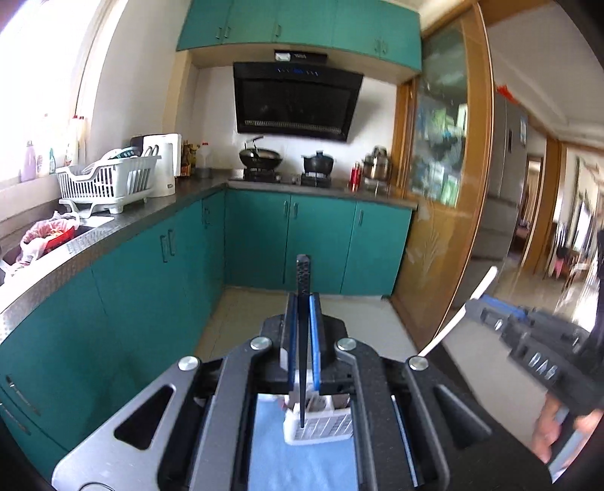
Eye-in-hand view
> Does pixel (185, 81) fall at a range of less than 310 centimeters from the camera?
Yep
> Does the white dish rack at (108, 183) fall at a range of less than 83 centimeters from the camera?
Yep
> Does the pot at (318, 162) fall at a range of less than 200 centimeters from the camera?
Yep
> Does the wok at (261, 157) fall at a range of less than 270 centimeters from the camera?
Yep
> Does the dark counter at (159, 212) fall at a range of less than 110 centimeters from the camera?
Yep
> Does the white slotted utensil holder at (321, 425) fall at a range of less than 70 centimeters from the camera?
Yep
